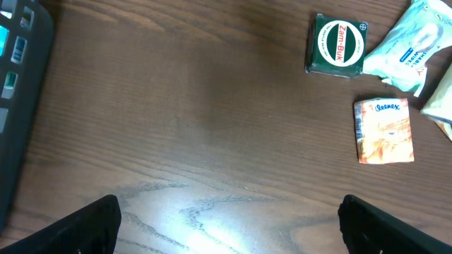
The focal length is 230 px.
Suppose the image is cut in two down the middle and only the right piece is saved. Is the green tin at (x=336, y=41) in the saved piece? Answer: Yes
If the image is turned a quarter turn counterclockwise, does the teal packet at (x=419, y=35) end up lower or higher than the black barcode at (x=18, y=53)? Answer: Higher
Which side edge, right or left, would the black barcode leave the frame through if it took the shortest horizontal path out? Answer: Left
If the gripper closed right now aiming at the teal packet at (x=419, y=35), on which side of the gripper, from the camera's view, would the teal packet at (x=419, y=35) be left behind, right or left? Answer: Right
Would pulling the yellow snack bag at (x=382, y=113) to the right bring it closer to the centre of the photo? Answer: No
